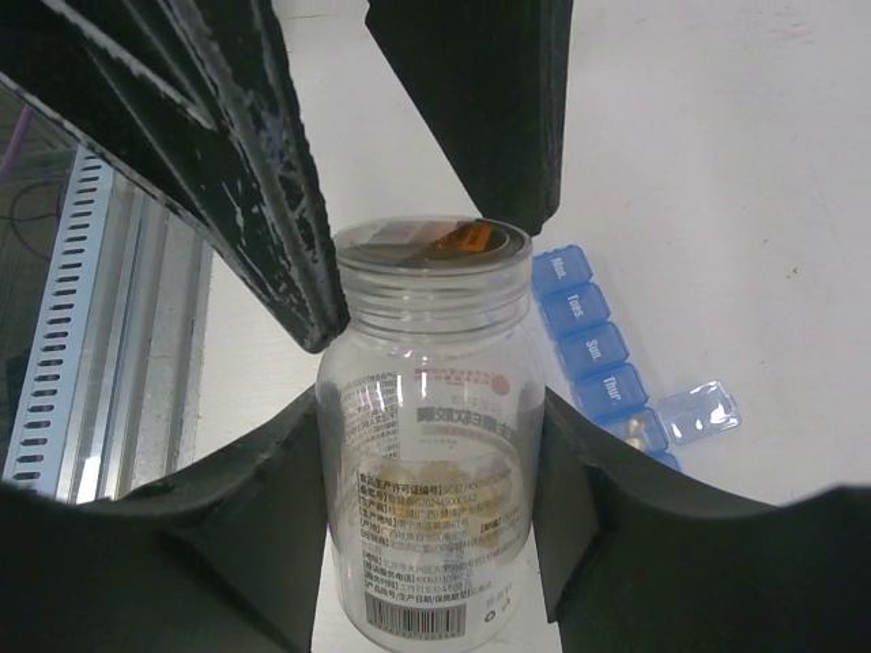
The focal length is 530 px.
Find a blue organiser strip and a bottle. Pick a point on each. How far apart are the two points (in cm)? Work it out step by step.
Blue organiser strip: pixel (609, 391), depth: about 31.6 cm
Bottle: pixel (430, 384), depth: about 9.6 cm
Offset across the image: about 10.7 cm
Depth offset = 31.6 - 9.6 = 22.0 cm
Total distance = sqrt(offset across the image^2 + depth offset^2) = sqrt(10.7^2 + 22.0^2) = 24.5 cm
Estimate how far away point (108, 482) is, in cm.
33.7
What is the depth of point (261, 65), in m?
0.064
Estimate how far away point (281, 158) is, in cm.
6.9
